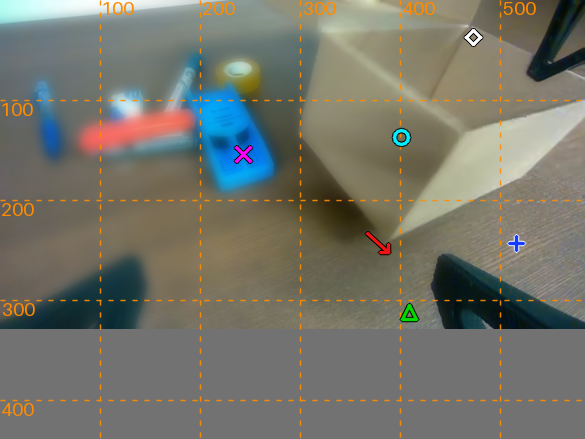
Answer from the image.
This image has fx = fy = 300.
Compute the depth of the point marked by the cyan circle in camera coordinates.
180 mm
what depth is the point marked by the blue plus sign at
255 mm
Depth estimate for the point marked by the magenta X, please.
286 mm
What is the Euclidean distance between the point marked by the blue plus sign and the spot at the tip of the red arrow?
117 mm
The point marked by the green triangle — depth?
213 mm
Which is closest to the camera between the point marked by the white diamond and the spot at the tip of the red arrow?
the spot at the tip of the red arrow
